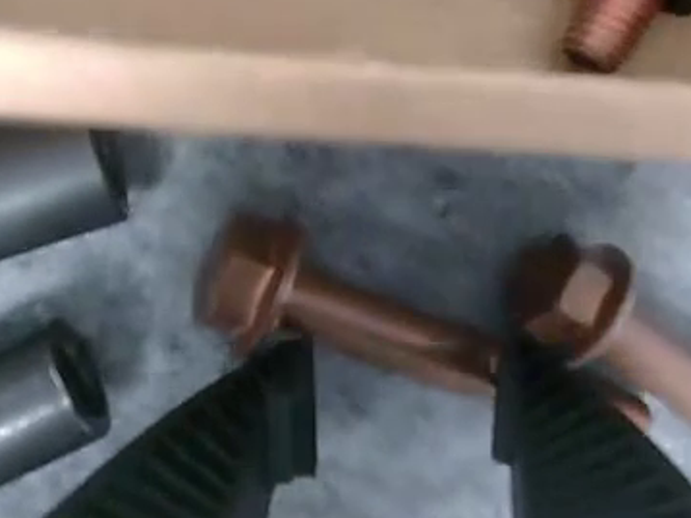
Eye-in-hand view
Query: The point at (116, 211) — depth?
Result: 11.3 centimetres.
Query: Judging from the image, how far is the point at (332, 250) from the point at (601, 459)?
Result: 5.1 centimetres.
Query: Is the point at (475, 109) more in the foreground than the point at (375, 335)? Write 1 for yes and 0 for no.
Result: 1
